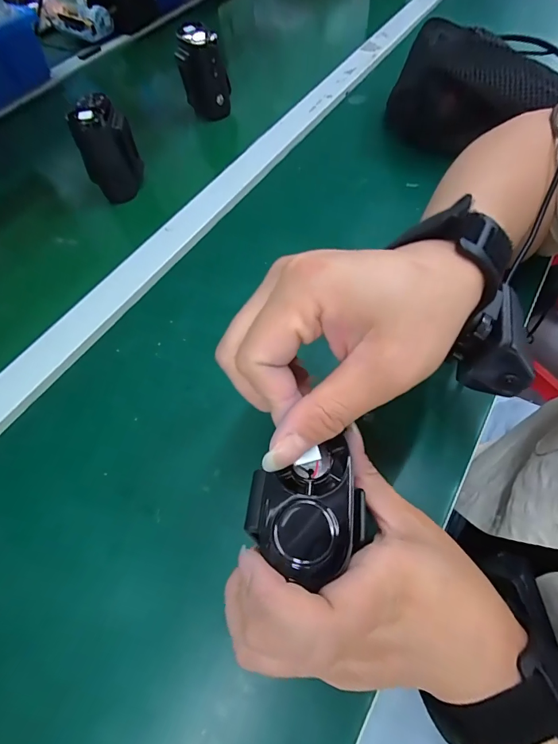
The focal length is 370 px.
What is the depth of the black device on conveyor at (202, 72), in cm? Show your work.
Edge pixels: (188, 23), (215, 121)
Physical size ≈ 12.8 cm
Size in pixels = sqrt((215 - 188)^2 + (121 - 23)^2) = 102 px
Depth = focal length * physical size / size in pixels = 370 * 12.8 / 102 = 46.4 cm
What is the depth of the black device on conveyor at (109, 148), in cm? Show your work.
Edge pixels: (86, 95), (129, 201)
Physical size ≈ 12.0 cm
Size in pixels = sqrt((129 - 86)^2 + (201 - 95)^2) = 114 px
Depth = focal length * physical size / size in pixels = 370 * 12.0 / 114 = 38.9 cm
